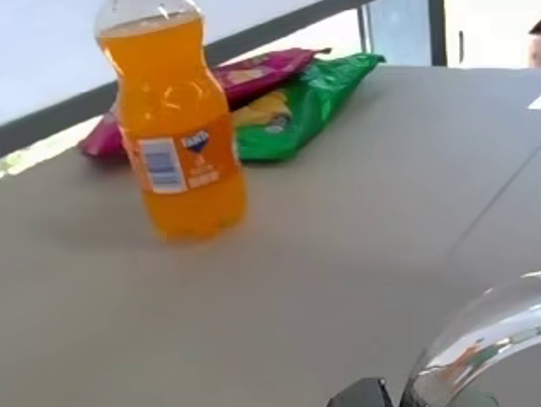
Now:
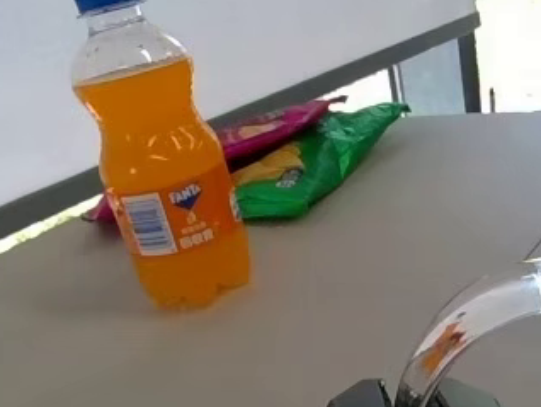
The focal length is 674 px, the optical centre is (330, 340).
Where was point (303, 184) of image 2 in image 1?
[290, 130]
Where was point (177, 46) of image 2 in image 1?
[192, 6]
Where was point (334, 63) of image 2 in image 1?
[306, 2]
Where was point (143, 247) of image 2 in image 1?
[156, 185]
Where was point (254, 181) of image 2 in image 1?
[244, 125]
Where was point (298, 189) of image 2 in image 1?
[286, 135]
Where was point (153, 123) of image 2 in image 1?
[168, 74]
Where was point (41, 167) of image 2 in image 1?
[25, 97]
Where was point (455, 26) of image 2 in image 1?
out of view
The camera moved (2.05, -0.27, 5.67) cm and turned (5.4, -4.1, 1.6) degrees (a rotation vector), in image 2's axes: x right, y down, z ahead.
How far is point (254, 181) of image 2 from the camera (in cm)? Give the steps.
Same point in image 1: (244, 125)
Lens distortion: small
Corrected for the turn = (244, 125) rotated by (-5.4, 4.1, -1.6) degrees = (289, 196)
Shift in x = 289 − 254 = 35 px
Pixels from centre = 289 − 330 = -41 px
Depth = (focal length × move right − pixels from centre × move ahead) ÷ shift = (674 × 2.05 − (-41) × 5.67) ÷ 35 = (1381.7 − (-232.47)) ÷ 35 = 1614.17 ÷ 35 = 46.1 cm
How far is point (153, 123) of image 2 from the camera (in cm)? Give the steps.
Same point in image 1: (168, 74)
Lens distortion: small
Corrected for the turn = (168, 74) rotated by (-5.4, 4.1, -1.6) degrees = (216, 152)
Shift in x = 216 − 153 = 63 px
Pixels from centre = 216 − 330 = -114 px
Depth = (focal length × move right − pixels from centre × move ahead) ÷ shift = (674 × 2.05 − (-114) × 5.67) ÷ 63 = (1381.7 − (-646.38)) ÷ 63 = 2028.08 ÷ 63 = 32.2 cm
